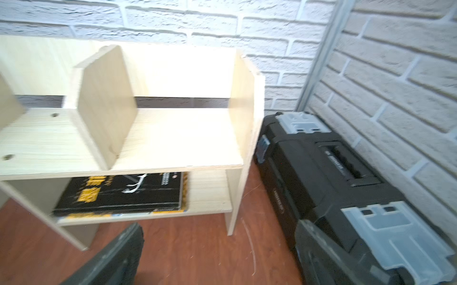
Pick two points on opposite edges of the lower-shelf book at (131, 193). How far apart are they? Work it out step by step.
Physical size ≈ 21.2 cm
Edge pixels: (60, 197), (182, 191)
Apparent size = √((182 − 60)² + (197 − 191)²) = 122 px
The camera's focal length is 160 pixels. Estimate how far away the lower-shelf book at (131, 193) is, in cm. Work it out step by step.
Distance from the camera = focal length × physical size ÷ apparent size = 160 × 21.2 ÷ 122 = 27.8 cm
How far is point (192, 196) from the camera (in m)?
0.34
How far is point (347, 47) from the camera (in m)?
0.43
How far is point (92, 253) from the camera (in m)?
0.35
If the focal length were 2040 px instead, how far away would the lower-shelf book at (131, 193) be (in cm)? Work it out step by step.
Distance from the camera = focal length × physical size ÷ apparent size = 2040 × 21.2 ÷ 122 = 354.5 cm
